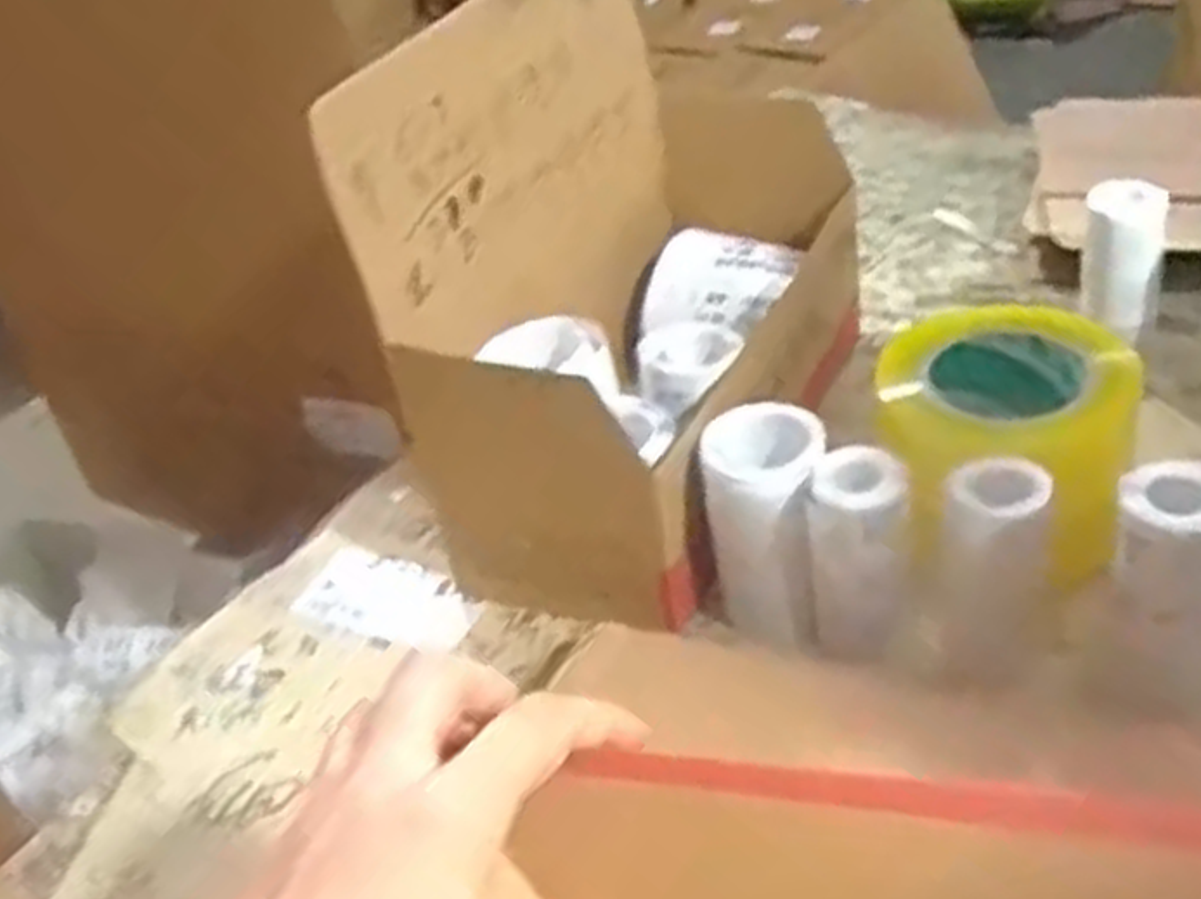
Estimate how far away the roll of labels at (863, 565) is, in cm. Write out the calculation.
Edge pixels: (857, 444), (857, 661)
Actual size ≈ 9.8 cm
Size in the image = 661 − 444 = 217 px
Focal length ≈ 1300 px
Distance from the camera = focal length × actual size ÷ size in the image = 1300 × 9.8 ÷ 217 = 58.7 cm
